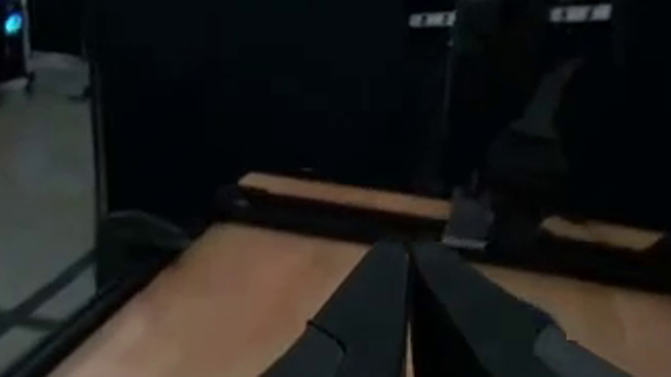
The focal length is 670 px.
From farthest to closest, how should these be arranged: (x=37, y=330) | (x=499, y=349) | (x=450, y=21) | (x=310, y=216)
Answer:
(x=37, y=330) > (x=310, y=216) > (x=450, y=21) > (x=499, y=349)

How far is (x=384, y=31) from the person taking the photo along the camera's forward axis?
1.352m

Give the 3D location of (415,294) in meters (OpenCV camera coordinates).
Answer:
(0.011, 0.014, 0.089)

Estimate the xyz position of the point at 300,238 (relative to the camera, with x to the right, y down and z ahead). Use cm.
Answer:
(-4.3, 6.1, 82.6)

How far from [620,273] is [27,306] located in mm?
1819

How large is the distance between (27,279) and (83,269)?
180mm

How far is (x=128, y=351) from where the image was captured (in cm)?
57.8

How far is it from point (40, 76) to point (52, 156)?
130.4 centimetres

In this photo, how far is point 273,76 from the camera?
1413mm

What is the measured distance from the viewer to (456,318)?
0.255 ft

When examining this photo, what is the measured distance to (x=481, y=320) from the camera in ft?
0.250

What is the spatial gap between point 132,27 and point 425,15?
3.361 feet

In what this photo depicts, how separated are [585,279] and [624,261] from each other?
5.7 cm

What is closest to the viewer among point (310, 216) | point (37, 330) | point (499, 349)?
point (499, 349)

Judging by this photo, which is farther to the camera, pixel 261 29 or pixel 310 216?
pixel 261 29

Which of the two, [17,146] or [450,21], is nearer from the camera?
[450,21]

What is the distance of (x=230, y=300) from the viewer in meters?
0.674

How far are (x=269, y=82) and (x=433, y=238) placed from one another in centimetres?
70.3

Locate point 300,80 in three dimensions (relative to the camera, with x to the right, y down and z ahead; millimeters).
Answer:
(-74, -230, 1406)

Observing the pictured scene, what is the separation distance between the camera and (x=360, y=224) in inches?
33.67

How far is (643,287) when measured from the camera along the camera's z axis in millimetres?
761

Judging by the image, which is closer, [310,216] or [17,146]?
[310,216]

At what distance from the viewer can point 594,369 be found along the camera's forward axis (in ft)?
0.213
